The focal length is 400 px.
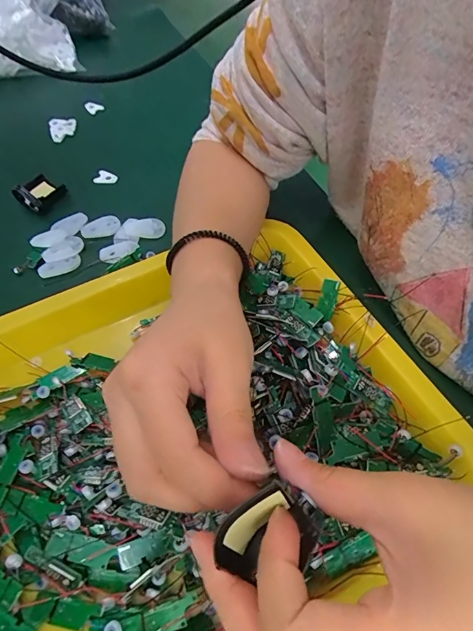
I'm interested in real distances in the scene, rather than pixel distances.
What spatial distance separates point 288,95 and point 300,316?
0.471 feet

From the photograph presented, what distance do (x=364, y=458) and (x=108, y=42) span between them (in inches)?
26.28

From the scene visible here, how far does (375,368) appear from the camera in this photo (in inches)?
10.48

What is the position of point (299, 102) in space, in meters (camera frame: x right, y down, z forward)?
(0.040, -0.134, 0.254)

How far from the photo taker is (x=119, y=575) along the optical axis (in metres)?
0.210

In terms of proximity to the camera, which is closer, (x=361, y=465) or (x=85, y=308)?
(x=361, y=465)

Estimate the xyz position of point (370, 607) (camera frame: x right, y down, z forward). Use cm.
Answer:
(3.7, 8.0, 10.8)

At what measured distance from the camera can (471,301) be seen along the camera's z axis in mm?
238

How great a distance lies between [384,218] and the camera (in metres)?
0.259

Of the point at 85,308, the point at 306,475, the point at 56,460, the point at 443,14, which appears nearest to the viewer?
the point at 306,475

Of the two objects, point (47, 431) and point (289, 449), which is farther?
point (47, 431)

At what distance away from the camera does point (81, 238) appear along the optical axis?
0.363 m

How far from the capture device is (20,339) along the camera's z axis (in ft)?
0.952

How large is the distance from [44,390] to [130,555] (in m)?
0.121

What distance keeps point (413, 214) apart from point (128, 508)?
0.771 feet

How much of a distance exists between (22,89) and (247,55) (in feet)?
1.412

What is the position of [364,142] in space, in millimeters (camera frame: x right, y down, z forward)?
(87, -118, 273)

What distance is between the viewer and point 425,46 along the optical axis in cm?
19.2

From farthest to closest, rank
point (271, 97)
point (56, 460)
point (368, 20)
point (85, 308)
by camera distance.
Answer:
point (85, 308)
point (271, 97)
point (56, 460)
point (368, 20)

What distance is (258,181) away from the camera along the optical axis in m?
0.311

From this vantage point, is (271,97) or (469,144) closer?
(469,144)

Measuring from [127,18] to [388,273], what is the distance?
0.628 meters

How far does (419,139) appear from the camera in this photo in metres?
0.217
